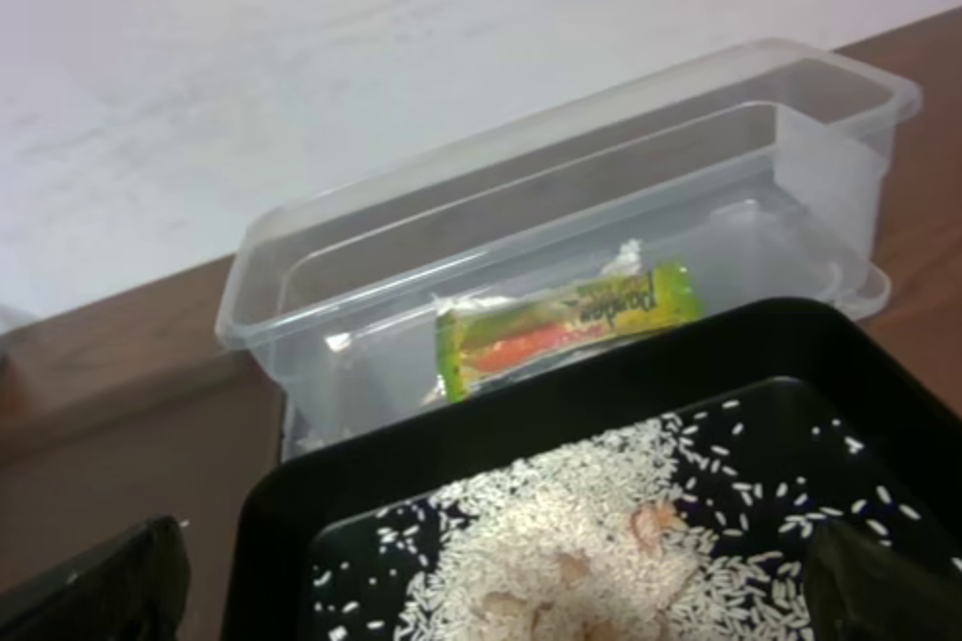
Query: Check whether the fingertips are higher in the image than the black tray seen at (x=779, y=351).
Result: Nope.
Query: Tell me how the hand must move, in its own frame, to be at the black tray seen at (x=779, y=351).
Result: 0.135 metres right / 0.053 metres down / 0.196 metres forward.
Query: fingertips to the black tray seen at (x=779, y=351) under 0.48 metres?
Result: Yep.
